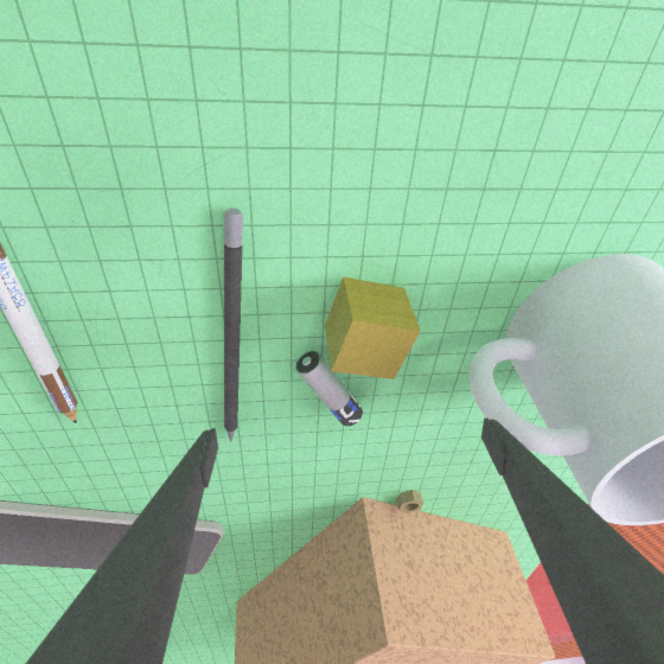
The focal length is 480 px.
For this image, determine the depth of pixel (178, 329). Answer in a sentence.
Pixel (178, 329) sits 218 millimeters from the camera.
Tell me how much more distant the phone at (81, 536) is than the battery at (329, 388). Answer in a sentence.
The additional distance from the camera to the phone at (81, 536), beyond the battery at (329, 388), is 80 millimeters.
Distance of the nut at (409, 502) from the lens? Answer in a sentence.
From the lens, the nut at (409, 502) is about 334 millimeters away.
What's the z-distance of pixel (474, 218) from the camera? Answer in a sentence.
Measured from the camera, pixel (474, 218) is 196 millimeters away.
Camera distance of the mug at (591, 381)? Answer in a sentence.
Looking through the camera, the mug at (591, 381) is about 186 millimeters away.
